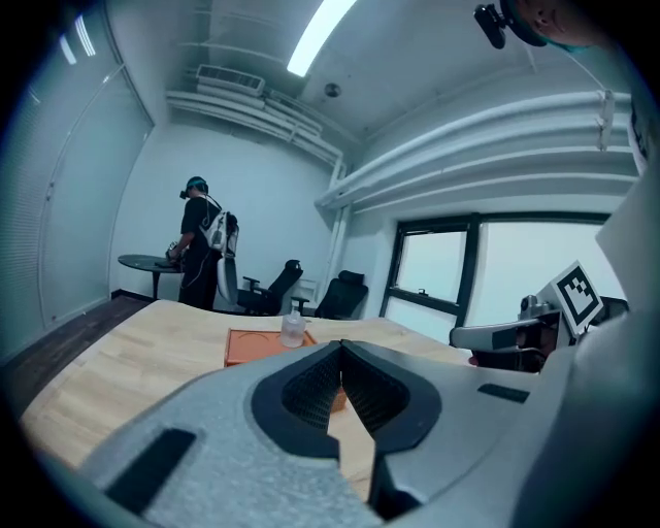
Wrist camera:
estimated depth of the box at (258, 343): 0.35 m
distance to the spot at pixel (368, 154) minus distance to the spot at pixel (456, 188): 1.07 m
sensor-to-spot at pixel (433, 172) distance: 1.11 m
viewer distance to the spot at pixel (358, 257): 2.04 m
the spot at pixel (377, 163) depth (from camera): 1.21 m
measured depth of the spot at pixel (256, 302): 1.63 m
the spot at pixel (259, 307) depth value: 1.64 m
